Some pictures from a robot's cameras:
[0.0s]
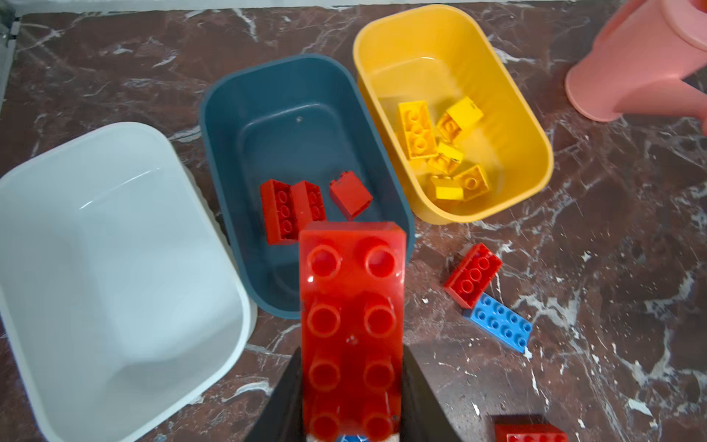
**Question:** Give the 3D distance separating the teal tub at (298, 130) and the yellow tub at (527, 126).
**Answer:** about 27.1 cm

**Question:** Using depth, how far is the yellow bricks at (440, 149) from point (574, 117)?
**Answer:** about 24.2 cm

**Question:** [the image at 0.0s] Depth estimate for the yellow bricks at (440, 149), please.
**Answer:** about 29.1 cm

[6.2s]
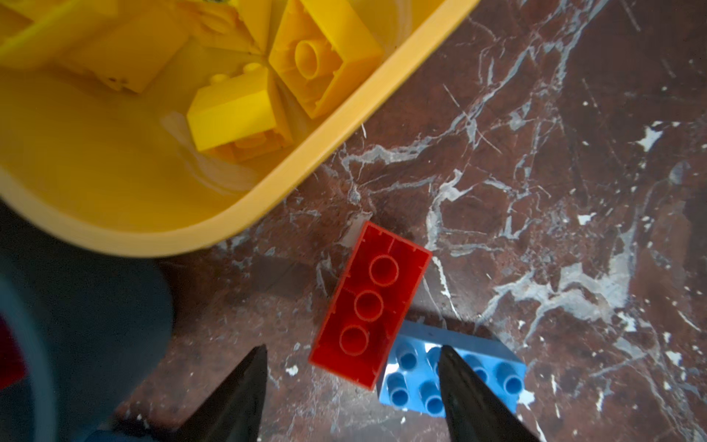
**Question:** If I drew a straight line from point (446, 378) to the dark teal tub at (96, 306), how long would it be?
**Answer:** about 12.2 cm

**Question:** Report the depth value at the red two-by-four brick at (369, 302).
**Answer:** about 11.1 cm

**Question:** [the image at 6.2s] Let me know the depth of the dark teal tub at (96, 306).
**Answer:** about 8.3 cm

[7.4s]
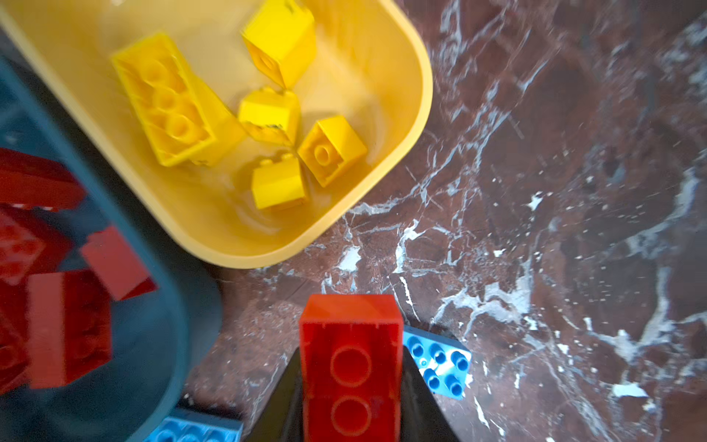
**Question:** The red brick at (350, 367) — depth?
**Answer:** about 7.6 cm

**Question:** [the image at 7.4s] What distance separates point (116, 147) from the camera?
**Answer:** about 12.5 cm

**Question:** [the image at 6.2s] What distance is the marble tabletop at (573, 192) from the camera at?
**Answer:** about 12.8 cm

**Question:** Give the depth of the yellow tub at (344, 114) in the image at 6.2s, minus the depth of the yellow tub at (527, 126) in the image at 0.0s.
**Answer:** -21.9 cm

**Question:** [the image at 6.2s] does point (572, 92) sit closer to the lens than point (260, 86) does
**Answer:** nope

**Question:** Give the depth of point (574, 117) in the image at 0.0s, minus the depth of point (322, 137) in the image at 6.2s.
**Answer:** 30.1 cm

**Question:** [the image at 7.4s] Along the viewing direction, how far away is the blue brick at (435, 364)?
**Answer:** about 17.2 cm

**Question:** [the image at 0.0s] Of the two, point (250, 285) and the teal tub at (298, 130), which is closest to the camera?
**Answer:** point (250, 285)

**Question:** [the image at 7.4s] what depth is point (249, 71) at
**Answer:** about 19.3 cm

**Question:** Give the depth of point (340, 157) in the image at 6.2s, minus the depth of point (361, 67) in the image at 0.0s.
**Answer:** -14.5 cm

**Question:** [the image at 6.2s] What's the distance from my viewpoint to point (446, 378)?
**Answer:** about 8.6 cm

